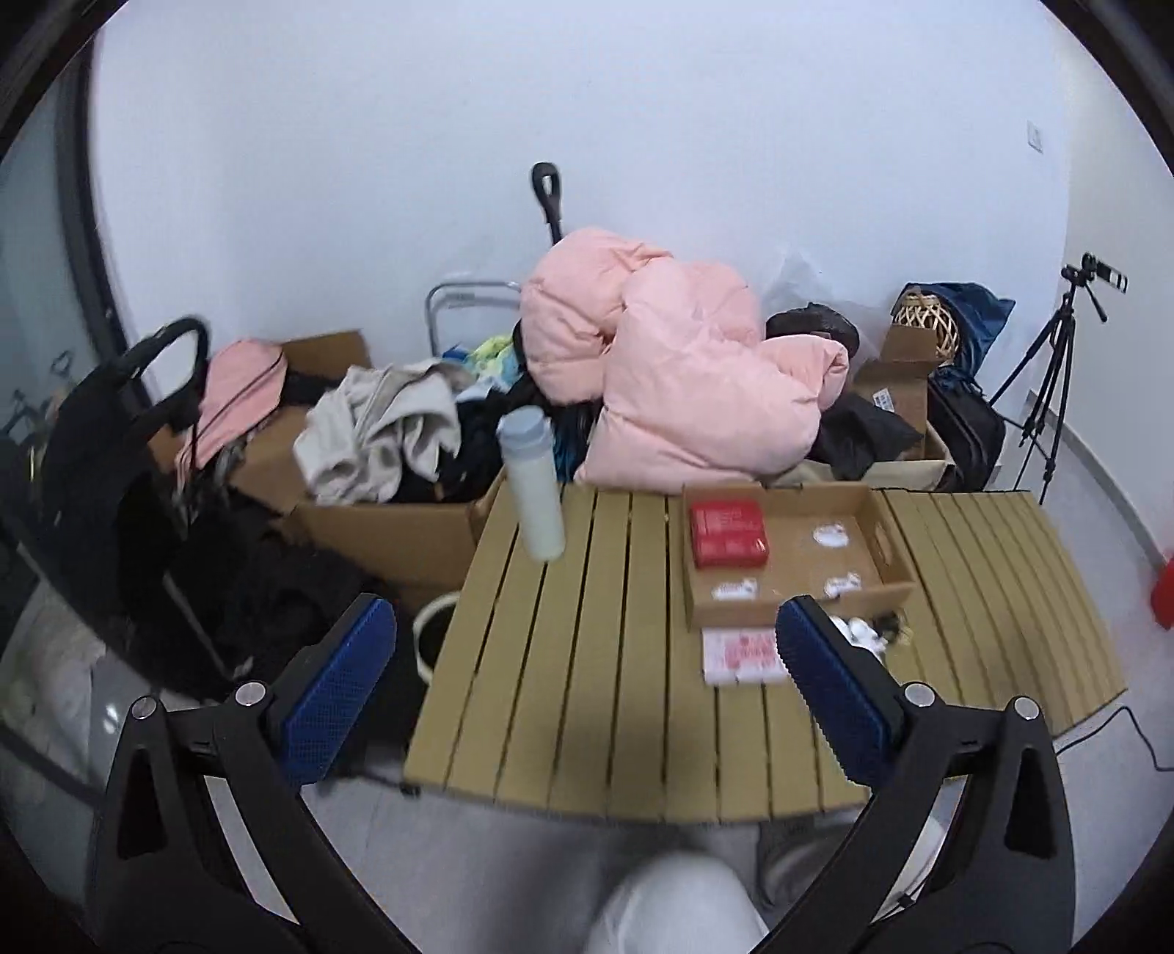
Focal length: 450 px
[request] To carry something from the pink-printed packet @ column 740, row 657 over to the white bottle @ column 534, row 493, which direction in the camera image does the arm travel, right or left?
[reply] left
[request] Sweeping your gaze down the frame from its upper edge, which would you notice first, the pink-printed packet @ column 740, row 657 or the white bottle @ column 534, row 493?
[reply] the white bottle
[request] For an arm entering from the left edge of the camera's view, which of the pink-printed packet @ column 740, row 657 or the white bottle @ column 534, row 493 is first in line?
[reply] the white bottle
